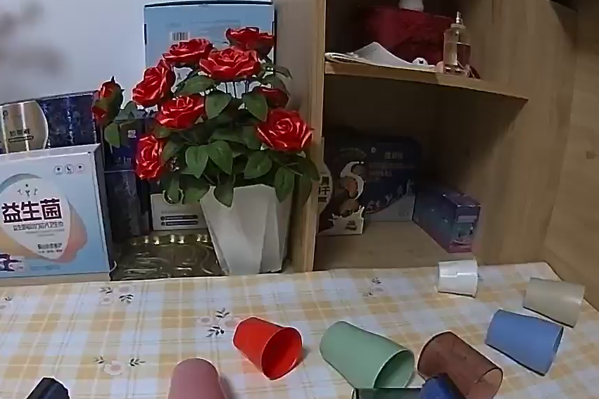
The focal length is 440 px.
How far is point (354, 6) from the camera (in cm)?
84.5
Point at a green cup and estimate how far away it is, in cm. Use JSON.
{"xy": [371, 363], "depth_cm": 45.1}
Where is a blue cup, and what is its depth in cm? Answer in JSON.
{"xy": [524, 338], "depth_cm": 49.3}
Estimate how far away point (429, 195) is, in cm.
95.2
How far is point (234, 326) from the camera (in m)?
0.618
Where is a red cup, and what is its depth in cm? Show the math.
Position in the image: (274, 347)
Opposite edges: (246, 319), (294, 366)
Size in the image = sqrt((294 - 246)^2 + (366 - 319)^2) = 67 px
Physical size: about 8.7 cm
Depth = focal length * physical size / size in the image = 440 * 8.7 / 67 = 57.1 cm
